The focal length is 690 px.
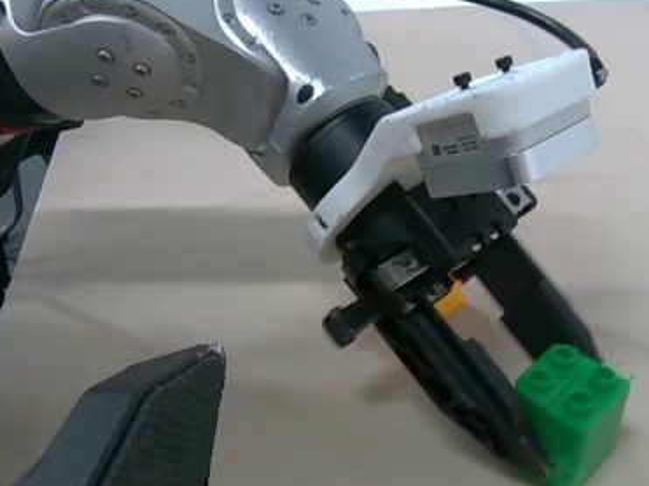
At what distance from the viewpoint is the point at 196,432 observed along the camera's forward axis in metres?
0.09

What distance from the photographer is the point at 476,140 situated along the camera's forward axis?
0.19 meters

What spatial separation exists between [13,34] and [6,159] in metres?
0.08

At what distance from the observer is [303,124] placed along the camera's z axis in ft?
0.79

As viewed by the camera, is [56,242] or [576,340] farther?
[56,242]

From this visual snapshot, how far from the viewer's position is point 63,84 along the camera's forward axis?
24.8cm

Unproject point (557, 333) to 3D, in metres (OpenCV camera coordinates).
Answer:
(0.089, 0.034, 0.255)

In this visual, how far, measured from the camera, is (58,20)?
0.23 metres

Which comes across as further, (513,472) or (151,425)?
(513,472)

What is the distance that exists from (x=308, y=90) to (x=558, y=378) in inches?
5.07

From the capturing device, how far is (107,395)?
76 mm

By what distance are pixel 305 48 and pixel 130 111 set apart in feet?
0.22

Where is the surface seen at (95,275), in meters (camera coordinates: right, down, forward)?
(-0.111, 0.016, 0.350)

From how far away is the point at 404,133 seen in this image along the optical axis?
0.20 metres

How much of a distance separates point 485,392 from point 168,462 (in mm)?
161

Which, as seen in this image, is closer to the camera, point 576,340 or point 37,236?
point 576,340

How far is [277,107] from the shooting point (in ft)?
0.80

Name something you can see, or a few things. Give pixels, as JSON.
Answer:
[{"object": "yellow-orange cube", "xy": [448, 299]}]
